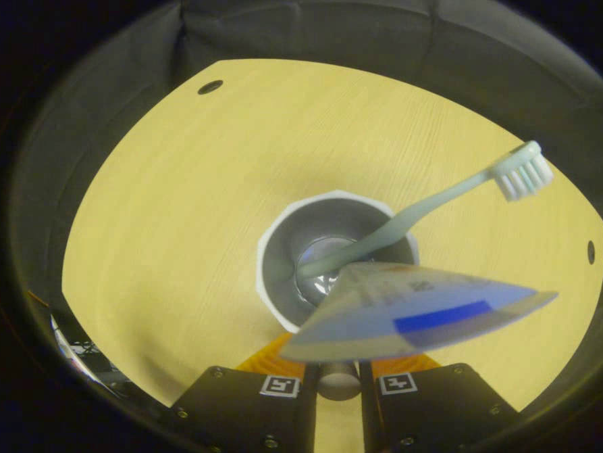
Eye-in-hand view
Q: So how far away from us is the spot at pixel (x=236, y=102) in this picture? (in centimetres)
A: 29.0 cm
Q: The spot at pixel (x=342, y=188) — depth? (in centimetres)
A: 22.3 cm
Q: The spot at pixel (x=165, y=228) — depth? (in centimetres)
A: 23.2 cm
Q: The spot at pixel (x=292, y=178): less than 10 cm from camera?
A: No
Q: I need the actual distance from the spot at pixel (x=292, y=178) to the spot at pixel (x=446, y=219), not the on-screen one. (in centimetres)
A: 17.9 cm
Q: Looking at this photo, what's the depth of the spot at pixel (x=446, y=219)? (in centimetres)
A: 19.6 cm
